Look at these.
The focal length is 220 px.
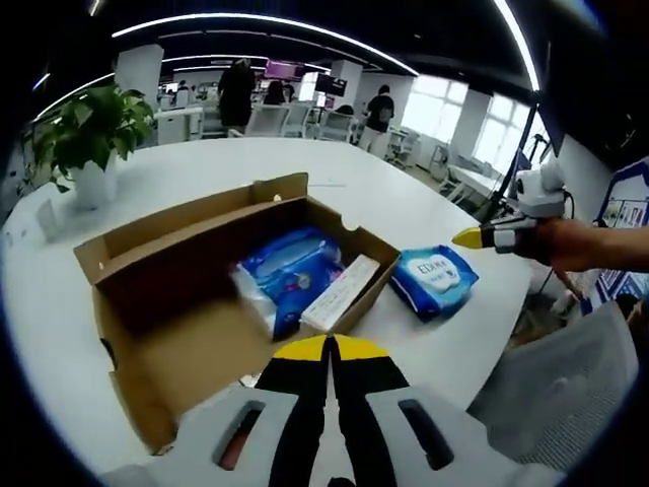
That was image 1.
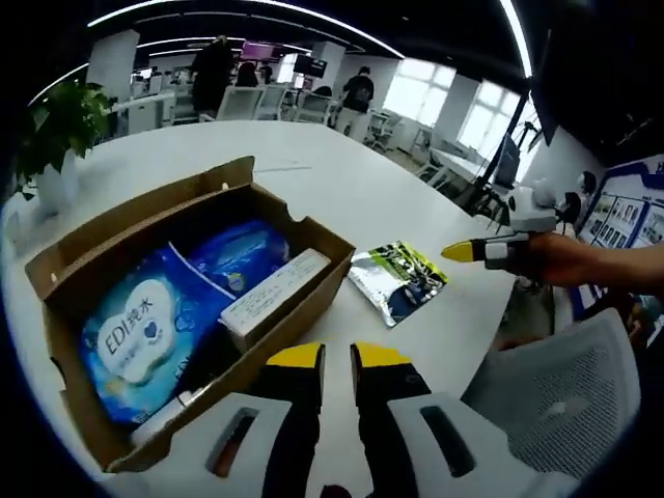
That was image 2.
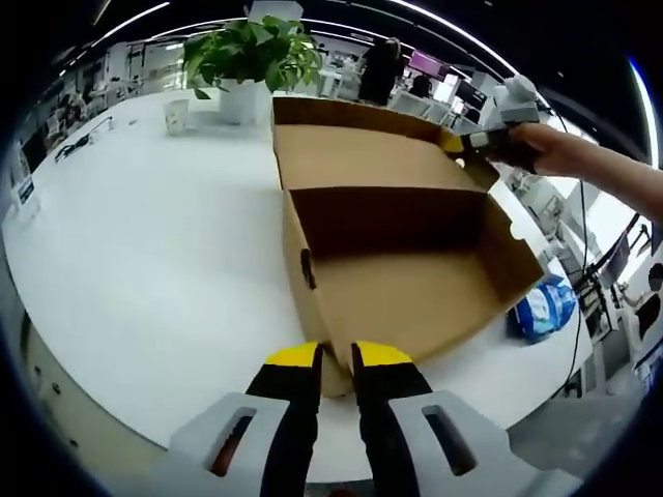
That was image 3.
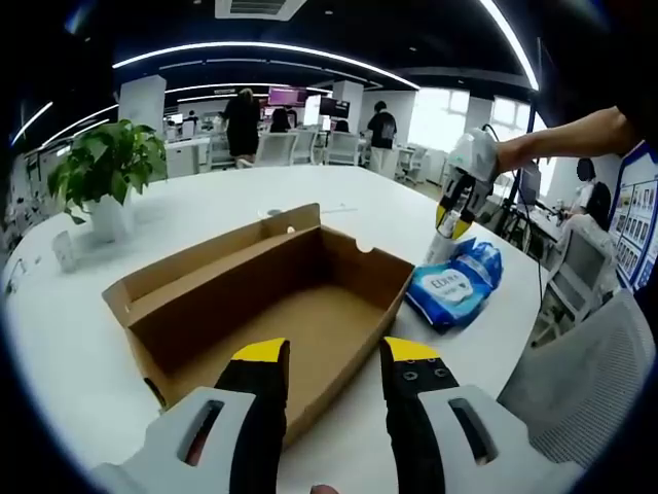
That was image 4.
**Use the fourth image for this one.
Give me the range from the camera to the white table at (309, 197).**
It's roughly 687 millimeters from the lens.

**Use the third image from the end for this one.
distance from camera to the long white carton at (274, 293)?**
Roughly 172 millimeters.

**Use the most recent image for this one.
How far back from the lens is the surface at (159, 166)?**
Close to 400 millimeters.

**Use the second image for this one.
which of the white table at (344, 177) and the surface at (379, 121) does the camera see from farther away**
the surface at (379, 121)

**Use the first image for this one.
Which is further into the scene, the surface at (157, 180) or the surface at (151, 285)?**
The more distant is the surface at (157, 180).

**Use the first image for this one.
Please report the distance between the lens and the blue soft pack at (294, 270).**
216 millimeters, roughly.

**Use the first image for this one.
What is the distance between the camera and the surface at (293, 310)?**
Looks like 206 millimeters.

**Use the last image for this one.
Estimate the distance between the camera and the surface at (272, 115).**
Depth: 2470 millimeters.

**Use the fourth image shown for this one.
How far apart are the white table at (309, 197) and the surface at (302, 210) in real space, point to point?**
About 347 millimeters, straight-line.

